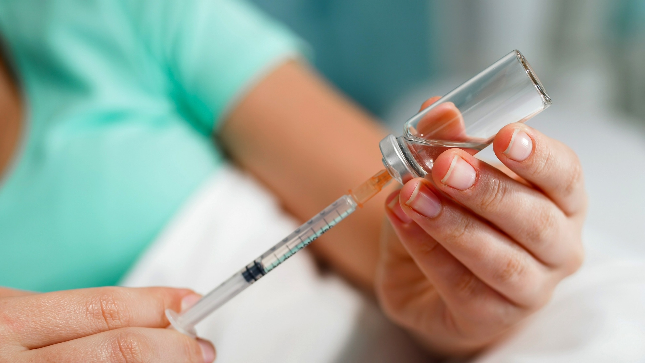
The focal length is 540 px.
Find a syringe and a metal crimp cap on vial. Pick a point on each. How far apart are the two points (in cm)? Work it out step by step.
Syringe: at (278, 253), depth ≈ 23.2 cm
Metal crimp cap on vial: at (396, 160), depth ≈ 20.1 cm
Gap across the image ≈ 6.0 cm
Depth gap = 23.2 - 20.1 = 3.1 cm
Straight-line distance = sqrt(gap across the image^2 + depth gap^2) = sqrt(6.0^2 + 3.1^2) = 6.8 cm
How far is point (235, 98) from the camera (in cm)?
33.9
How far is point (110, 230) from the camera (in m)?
0.303
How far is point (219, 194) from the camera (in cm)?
32.9
